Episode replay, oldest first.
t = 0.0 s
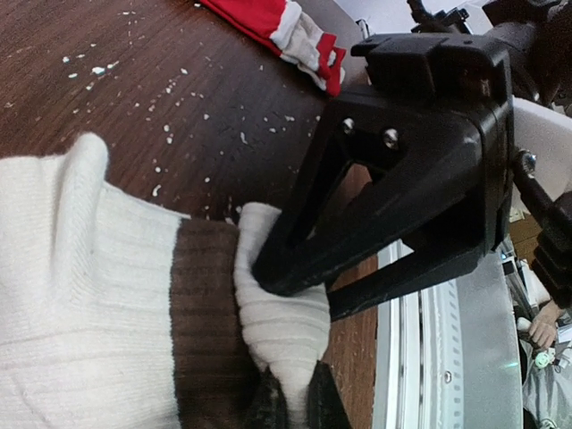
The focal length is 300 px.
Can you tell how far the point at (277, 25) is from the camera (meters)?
0.191
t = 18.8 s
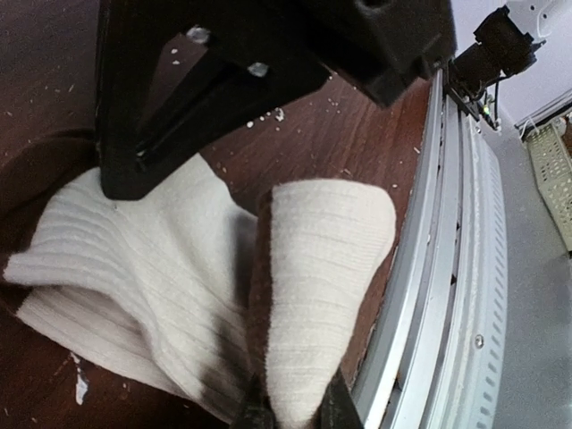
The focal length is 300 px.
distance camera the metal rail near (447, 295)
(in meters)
0.172
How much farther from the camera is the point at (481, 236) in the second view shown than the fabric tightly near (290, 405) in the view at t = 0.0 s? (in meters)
0.147
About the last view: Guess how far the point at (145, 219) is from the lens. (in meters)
0.095
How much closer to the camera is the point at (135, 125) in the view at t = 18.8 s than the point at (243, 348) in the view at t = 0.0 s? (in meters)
0.024
